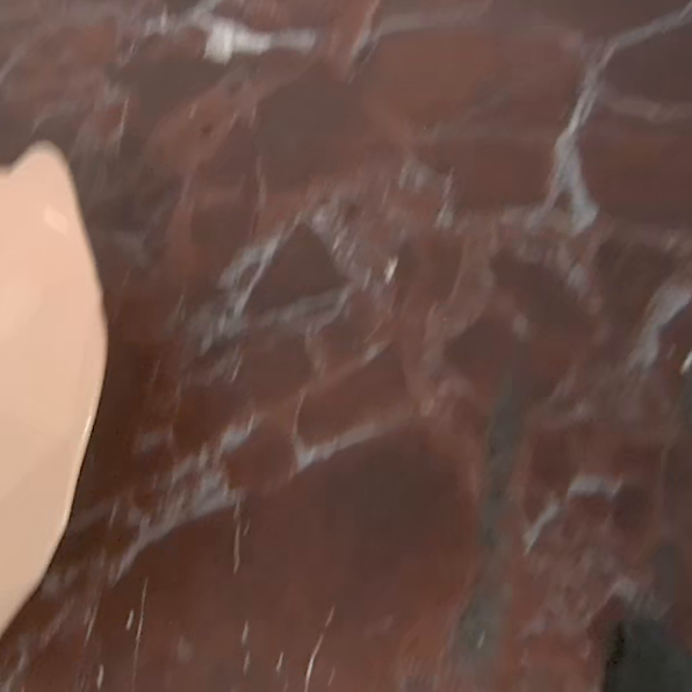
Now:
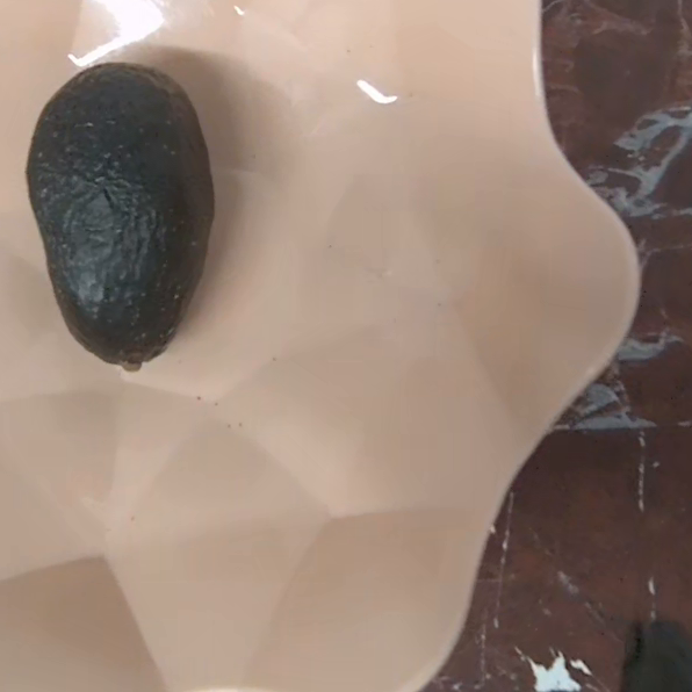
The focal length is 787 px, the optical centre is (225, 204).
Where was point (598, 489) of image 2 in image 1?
[207, 562]
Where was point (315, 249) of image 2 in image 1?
[2, 425]
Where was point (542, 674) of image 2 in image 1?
out of view
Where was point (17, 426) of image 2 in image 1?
out of view
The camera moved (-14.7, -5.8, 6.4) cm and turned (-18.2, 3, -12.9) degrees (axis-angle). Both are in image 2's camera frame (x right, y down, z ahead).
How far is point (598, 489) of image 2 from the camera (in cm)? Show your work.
Same point in image 1: (207, 562)
Lens distortion: small, but non-square pixels can throw off triangulation
Estimated depth ≈ 23.1 cm
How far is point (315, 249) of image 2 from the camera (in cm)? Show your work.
Same point in image 1: (2, 425)
Lens distortion: small, but non-square pixels can throw off triangulation
Estimated depth ≈ 26.8 cm
